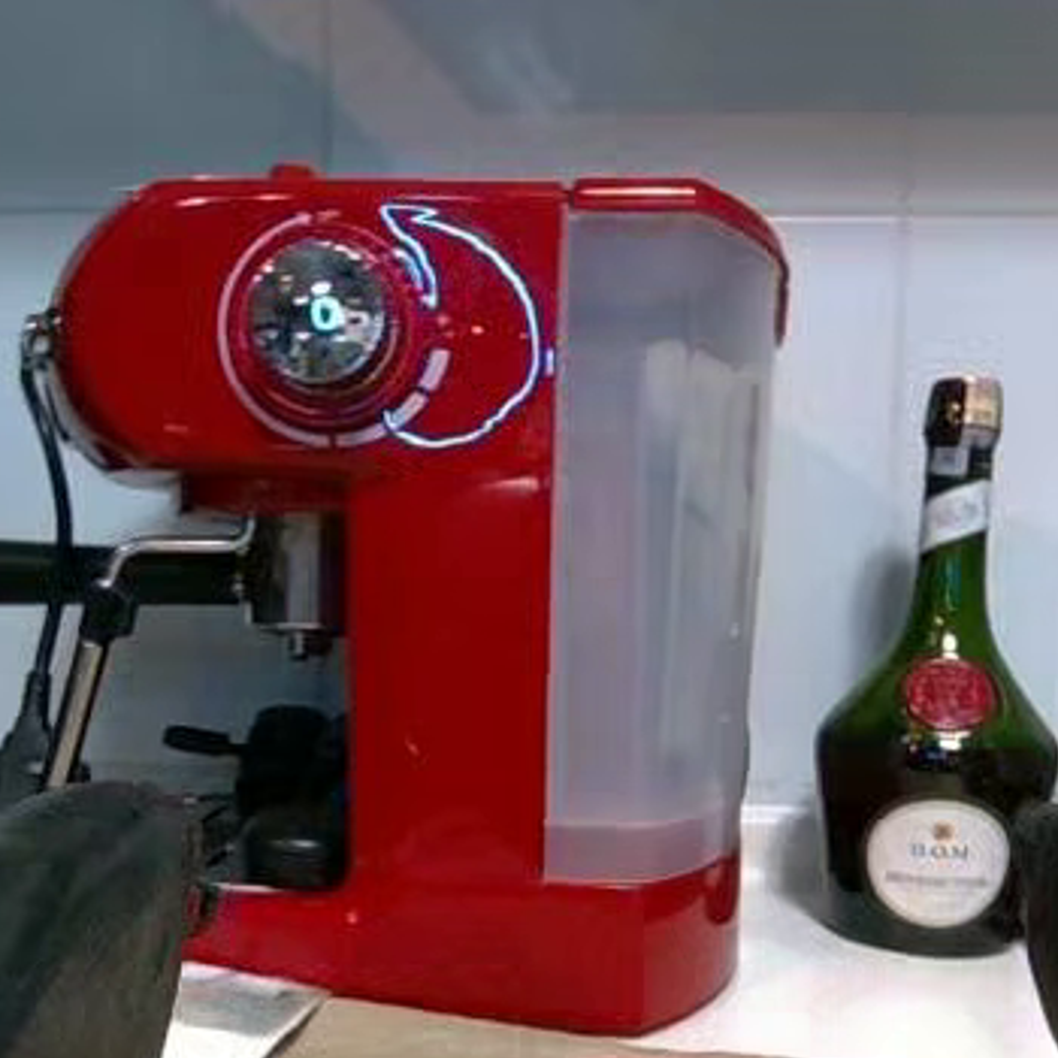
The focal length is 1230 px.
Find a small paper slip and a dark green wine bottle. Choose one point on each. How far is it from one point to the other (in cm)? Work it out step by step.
Small paper slip: at (234, 1017), depth ≈ 36.7 cm
Dark green wine bottle: at (938, 745), depth ≈ 48.4 cm
Offset across the image ≈ 26.2 cm
Depth offset = 48.4 - 36.7 = 11.7 cm
Total distance = sqrt(offset across the image^2 + depth offset^2) = sqrt(26.2^2 + 11.7^2) = 28.7 cm
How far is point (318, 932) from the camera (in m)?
0.404
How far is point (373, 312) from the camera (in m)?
0.381
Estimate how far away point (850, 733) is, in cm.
50.7
